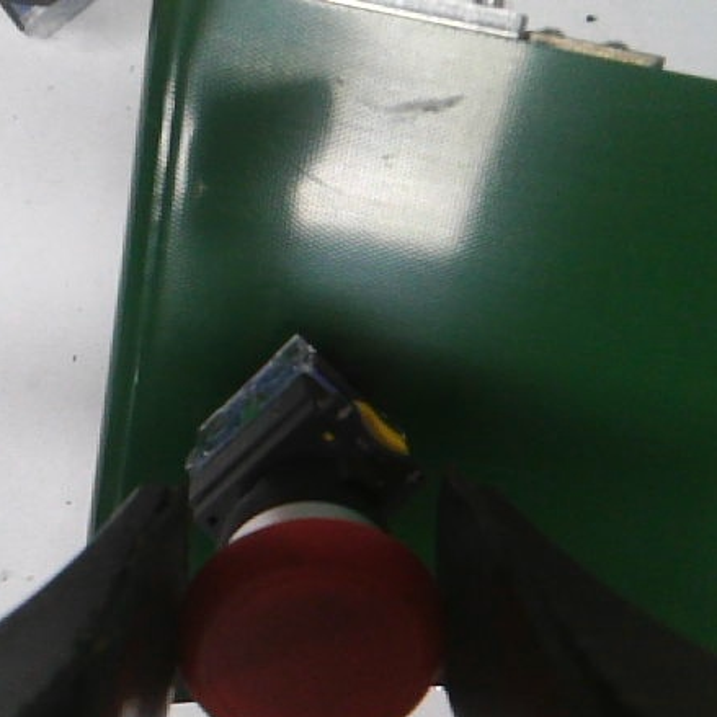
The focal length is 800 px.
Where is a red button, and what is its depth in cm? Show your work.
Location: (314, 629)
Edge pixels: (182, 635), (441, 635)
Span in the image = 441 - 182 = 259 px
Actual span ≈ 3.6 cm
Depth = focal length · actual span / span in the image = 800 · 3.6 / 259 = 11.1 cm
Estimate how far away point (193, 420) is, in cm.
19.0
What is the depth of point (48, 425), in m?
0.259
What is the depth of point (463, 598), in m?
0.113
